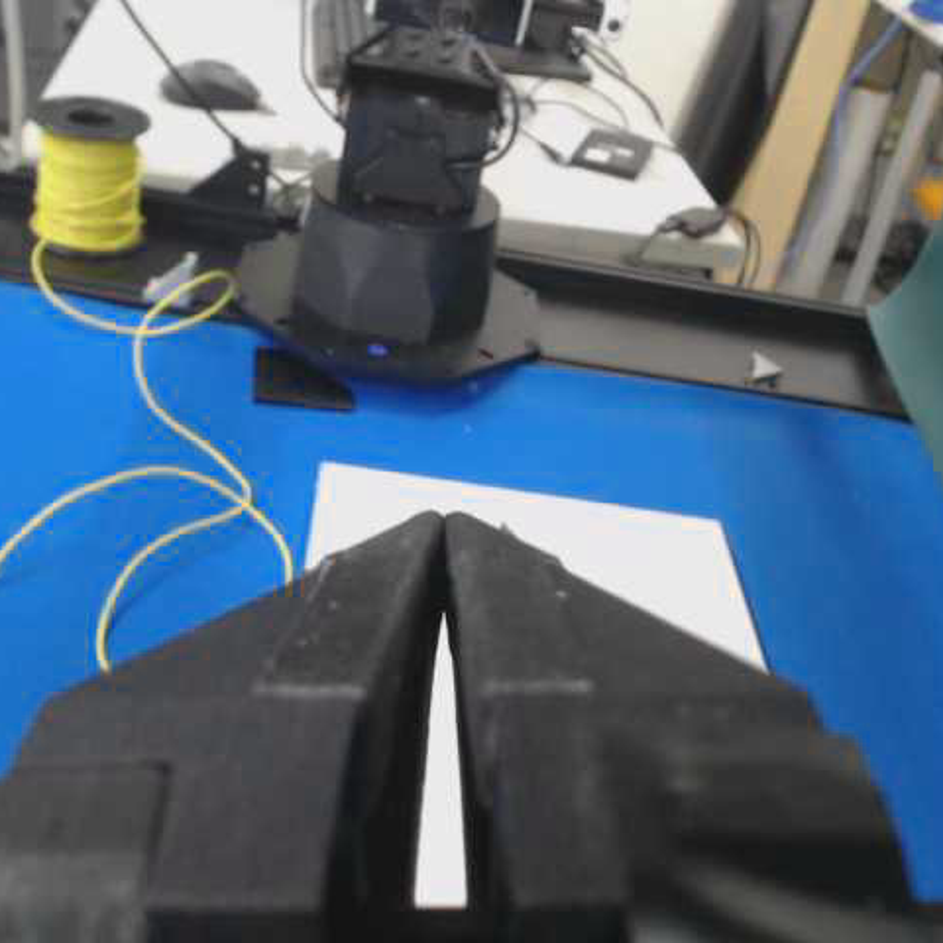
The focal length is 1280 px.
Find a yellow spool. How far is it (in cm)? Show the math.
Location: (91, 171)
Edges: (85, 254), (93, 97)
Size in pixels = sqrt((93 - 85)**2 + (254 - 97)**2) = 157 px
Actual size ~ 10.8 cm
Distance = focal length * actual size / size in pixels = 1280 * 10.8 / 157 = 88.1 cm
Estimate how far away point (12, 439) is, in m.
0.681
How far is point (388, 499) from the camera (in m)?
0.692
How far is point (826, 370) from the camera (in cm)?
96.1
